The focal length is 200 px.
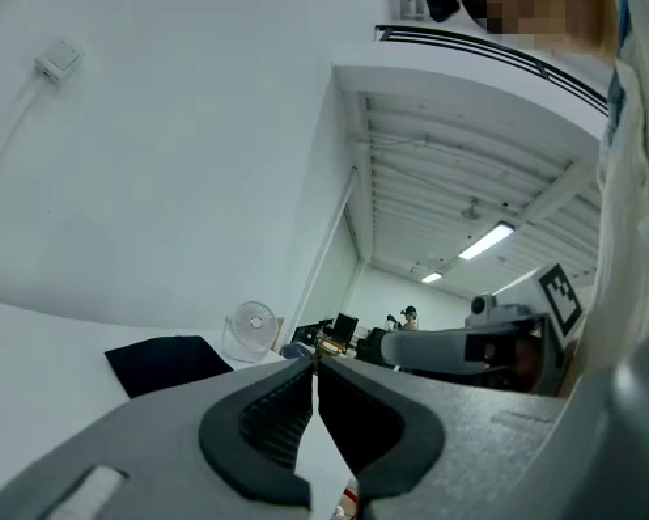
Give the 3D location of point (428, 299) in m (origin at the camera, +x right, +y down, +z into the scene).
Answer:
(2.577, 0.967, 4.559)

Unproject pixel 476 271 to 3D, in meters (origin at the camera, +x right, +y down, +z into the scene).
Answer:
(3.171, 0.240, 3.568)

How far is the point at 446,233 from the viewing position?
2.96 meters

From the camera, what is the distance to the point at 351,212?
3192 mm

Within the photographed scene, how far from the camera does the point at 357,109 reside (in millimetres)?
1374

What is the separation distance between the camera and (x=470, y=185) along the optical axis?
182.0cm

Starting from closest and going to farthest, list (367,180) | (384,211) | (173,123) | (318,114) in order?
(173,123)
(318,114)
(367,180)
(384,211)

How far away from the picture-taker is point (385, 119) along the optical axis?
1597mm

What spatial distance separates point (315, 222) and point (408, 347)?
5.119 ft

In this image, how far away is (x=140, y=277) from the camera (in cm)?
46.5

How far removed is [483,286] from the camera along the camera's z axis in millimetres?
3985

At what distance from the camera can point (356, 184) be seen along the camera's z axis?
2.43 m

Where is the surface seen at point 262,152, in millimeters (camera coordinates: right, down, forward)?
(-276, -484, 802)

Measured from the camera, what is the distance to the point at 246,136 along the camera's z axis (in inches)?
27.07

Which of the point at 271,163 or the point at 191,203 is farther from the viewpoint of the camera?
the point at 271,163

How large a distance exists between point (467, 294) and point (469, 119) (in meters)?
4.47

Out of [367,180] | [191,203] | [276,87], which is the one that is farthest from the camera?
[367,180]

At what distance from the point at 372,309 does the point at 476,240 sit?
289.1 cm

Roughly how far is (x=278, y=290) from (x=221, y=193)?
2.746 ft

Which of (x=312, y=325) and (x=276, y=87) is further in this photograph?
(x=312, y=325)

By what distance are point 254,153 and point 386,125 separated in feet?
4.95

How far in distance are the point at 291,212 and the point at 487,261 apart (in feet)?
12.17
